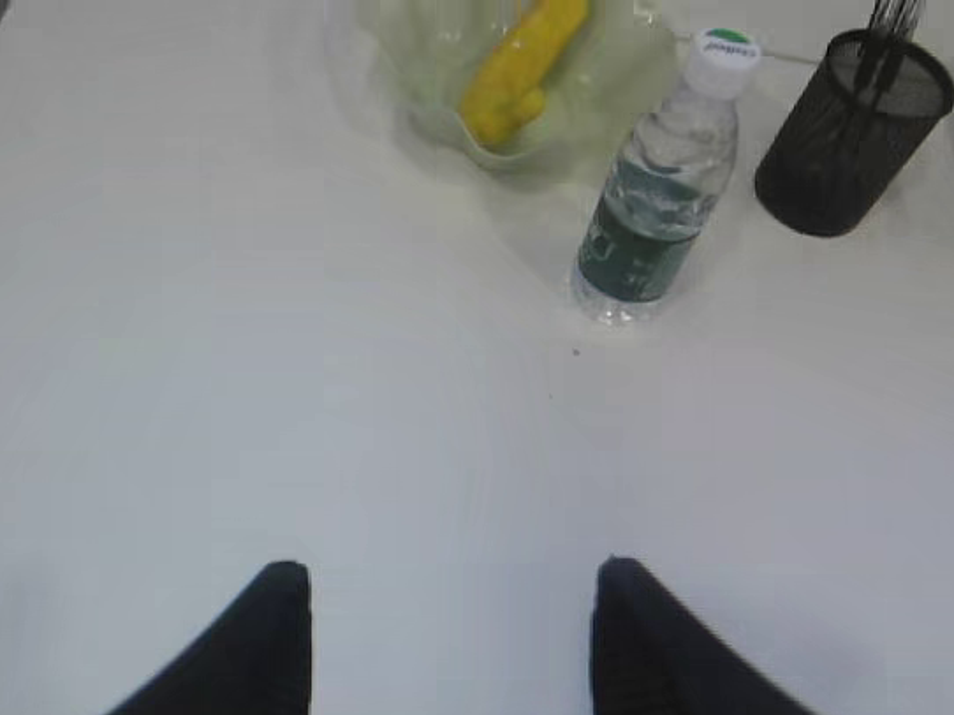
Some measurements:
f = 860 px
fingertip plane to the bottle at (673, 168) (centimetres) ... 34.2
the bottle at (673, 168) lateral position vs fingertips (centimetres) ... right: 11.3
